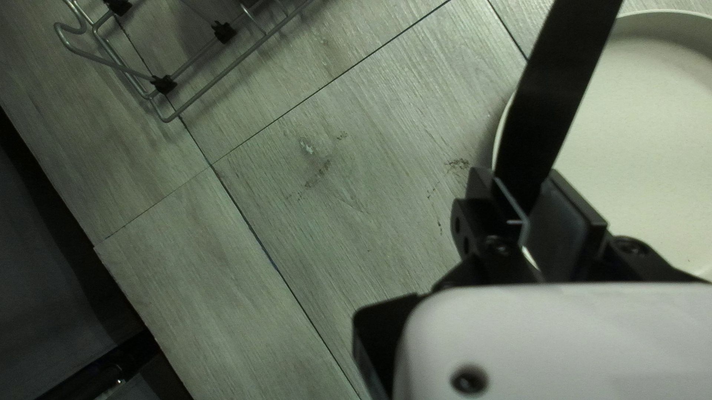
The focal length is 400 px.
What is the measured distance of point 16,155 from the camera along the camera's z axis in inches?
17.63

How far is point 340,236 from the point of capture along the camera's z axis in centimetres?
40.4

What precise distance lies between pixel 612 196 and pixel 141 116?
1.552 ft

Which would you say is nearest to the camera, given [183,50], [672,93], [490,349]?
[490,349]

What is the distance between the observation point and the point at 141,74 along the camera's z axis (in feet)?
1.311

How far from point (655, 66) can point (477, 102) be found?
0.501 feet

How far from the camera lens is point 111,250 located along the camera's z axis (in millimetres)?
440

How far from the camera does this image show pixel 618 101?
1.173ft

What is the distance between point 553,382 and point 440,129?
1.110 feet

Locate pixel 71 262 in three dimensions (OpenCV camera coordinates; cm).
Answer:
(-31.1, 7.0, 44.1)

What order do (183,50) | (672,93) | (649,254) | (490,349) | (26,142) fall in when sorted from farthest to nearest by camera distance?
1. (26,142)
2. (183,50)
3. (672,93)
4. (649,254)
5. (490,349)

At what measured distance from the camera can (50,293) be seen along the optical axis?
1.369 feet

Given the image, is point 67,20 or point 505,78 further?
point 67,20

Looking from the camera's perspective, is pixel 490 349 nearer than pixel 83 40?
Yes

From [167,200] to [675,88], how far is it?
1.634 ft

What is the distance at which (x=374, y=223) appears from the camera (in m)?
0.399

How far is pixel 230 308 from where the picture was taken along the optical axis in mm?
426

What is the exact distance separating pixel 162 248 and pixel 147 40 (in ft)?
0.716

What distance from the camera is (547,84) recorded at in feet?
0.419

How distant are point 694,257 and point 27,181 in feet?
2.229

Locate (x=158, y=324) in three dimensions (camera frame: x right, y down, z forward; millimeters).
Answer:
(-214, 138, 440)

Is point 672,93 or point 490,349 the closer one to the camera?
point 490,349

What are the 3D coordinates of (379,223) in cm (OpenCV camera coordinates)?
(2.6, 2.4, 39.8)
